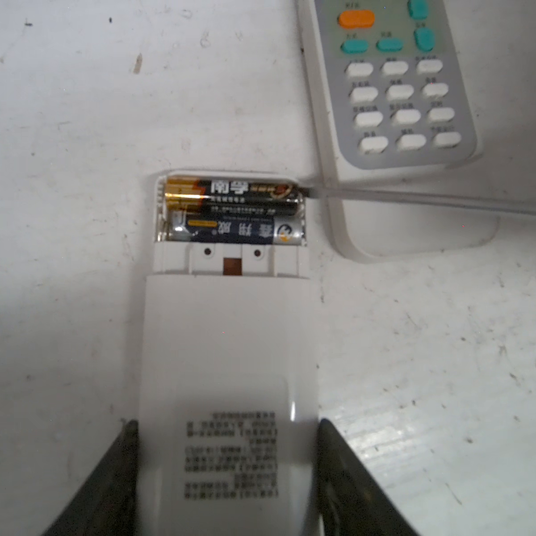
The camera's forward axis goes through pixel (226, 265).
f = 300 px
If the gripper had to move its fingertip point to the white remote control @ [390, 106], what x, y, z displacement in centimetres along the camera axes (x right, y down, z forward) would that be?
=> (5.8, -10.1, 1.1)
Tell me where the battery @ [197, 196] is, measured from the fingertips: x, y, z in centimetres, camera axes x right, y down, z forward.
=> (-0.9, -7.1, 0.4)
